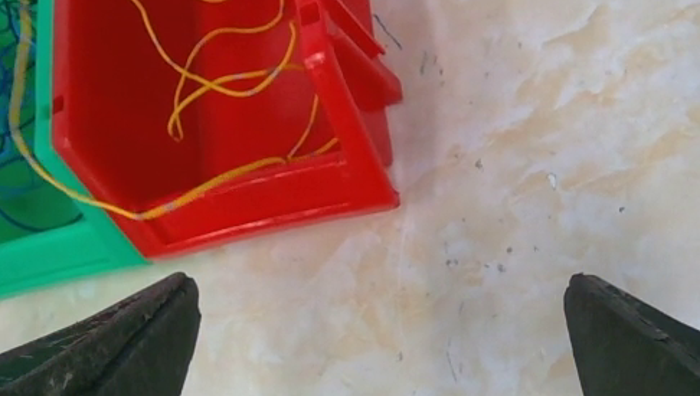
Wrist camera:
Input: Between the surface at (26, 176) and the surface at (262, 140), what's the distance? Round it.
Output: approx 6 in
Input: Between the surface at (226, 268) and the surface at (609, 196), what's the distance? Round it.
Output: approx 7 in
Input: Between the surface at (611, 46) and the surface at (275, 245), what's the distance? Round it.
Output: approx 7 in
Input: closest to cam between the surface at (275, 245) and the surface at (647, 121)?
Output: Pretty sure it's the surface at (647, 121).
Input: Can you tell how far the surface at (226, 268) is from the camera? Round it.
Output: 12 in.
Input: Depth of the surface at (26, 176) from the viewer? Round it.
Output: It's roughly 14 in from the lens.
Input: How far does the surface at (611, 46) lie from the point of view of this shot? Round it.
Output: 9 in from the camera.
